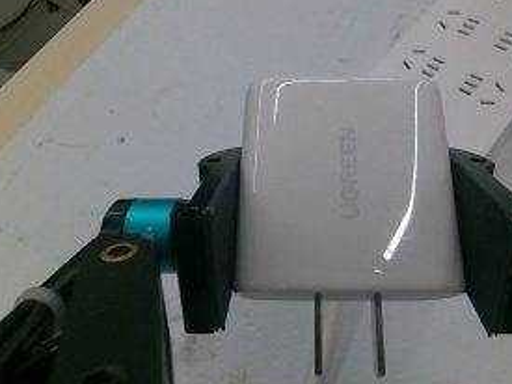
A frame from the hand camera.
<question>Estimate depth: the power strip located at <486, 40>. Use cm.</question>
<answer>Roughly 25.2 centimeters.</answer>
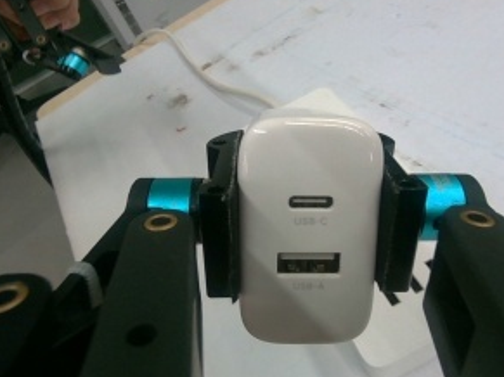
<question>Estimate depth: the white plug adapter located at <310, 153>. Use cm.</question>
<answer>Roughly 8.7 centimeters.</answer>
